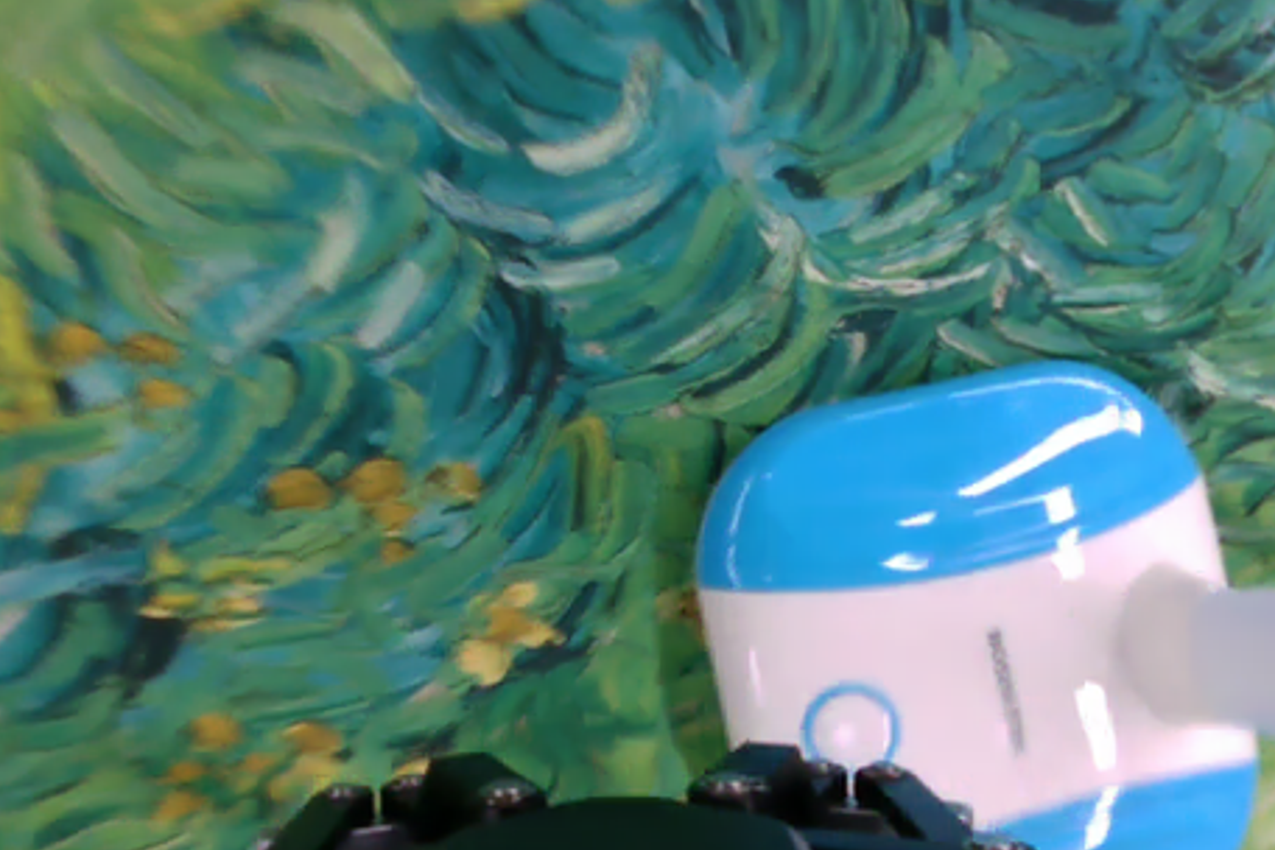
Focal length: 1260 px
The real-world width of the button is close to 2.6 centimetres.
